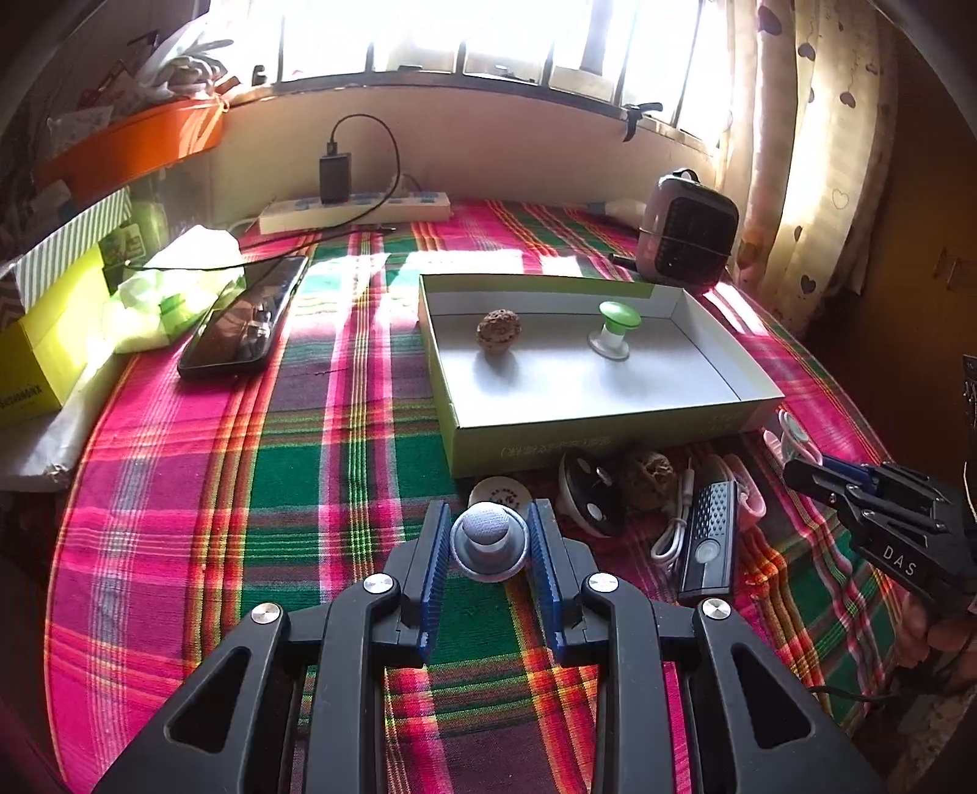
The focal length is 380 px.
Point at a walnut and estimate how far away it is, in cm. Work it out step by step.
Pixel: (500, 329)
Edges: (482, 348), (514, 313)
Size in pixels = sqrt((514 - 482)^2 + (348 - 313)^2) = 47 px
Physical size: about 3.0 cm
Distance from the camera = focal length * physical size / size in pixels = 380 * 3.0 / 47 = 24.3 cm
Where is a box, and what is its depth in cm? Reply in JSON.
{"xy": [527, 387], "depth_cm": 23.1}
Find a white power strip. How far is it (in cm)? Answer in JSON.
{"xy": [306, 213], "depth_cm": 38.8}
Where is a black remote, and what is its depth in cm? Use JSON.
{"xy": [707, 560], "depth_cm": 14.1}
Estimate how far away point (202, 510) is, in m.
0.143
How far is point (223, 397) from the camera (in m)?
0.194
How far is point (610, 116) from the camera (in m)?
0.474
